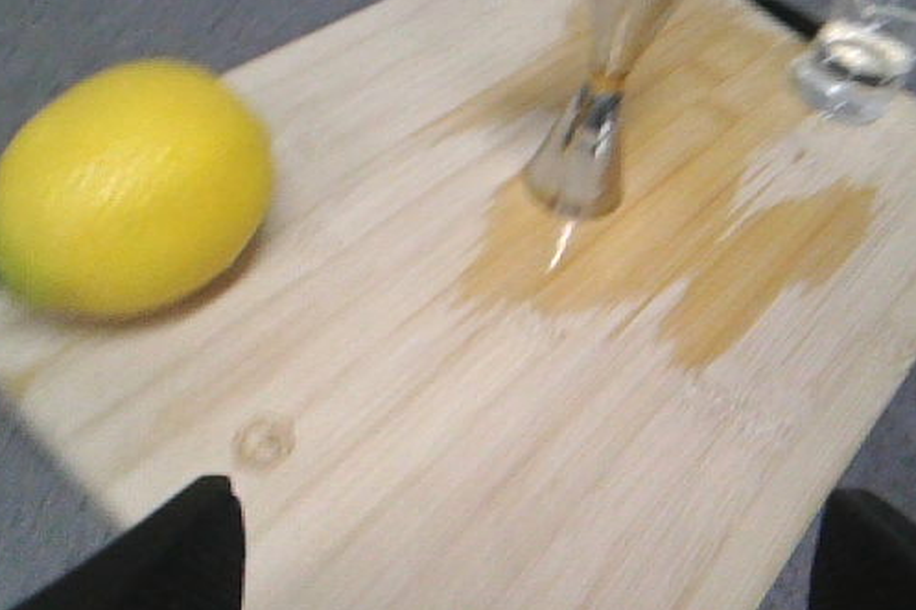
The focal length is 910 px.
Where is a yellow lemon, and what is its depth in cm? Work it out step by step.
Location: (133, 187)
Edge pixels: (5, 285), (244, 106)
Span in pixels = √((244 - 5)² + (285 - 106)²) = 299 px
True span ≈ 8.2 cm
Depth = focal length × true span / span in pixels = 910 × 8.2 / 299 = 25.0 cm
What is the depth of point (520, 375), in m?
0.30
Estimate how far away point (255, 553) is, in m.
0.24
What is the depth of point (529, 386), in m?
0.30
